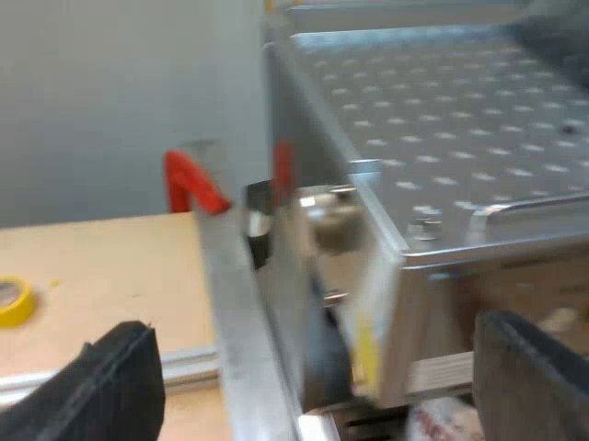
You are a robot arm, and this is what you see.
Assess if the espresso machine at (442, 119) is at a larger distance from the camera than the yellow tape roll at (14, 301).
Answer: No
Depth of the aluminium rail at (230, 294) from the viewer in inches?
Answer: 21.8 inches
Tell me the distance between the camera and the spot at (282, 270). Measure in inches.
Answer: 17.5 inches
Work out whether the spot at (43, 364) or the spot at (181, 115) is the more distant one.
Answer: The spot at (181, 115)
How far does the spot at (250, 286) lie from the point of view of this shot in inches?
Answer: 22.1 inches
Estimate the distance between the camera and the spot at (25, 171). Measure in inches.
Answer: 30.1 inches
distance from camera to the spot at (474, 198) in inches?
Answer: 9.1 inches
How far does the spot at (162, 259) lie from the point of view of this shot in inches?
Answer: 25.7 inches
